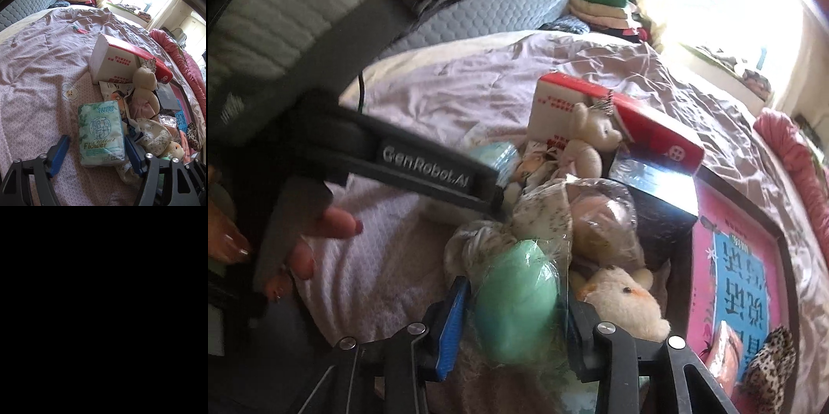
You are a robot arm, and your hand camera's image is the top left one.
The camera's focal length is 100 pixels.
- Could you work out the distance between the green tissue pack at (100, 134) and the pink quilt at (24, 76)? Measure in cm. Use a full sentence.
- The distance separating the green tissue pack at (100, 134) and the pink quilt at (24, 76) is roughly 16.1 cm.
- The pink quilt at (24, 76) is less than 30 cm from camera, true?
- Yes.
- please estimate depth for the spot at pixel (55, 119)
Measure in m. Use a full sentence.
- In this image, the depth of the spot at pixel (55, 119) is roughly 0.114 m.
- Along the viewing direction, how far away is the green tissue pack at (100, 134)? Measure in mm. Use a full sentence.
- The distance from the camera to the green tissue pack at (100, 134) is 100 mm.
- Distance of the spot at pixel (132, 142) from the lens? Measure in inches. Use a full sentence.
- The depth of the spot at pixel (132, 142) is 3.7 in.
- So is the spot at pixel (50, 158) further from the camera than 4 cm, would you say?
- Yes.
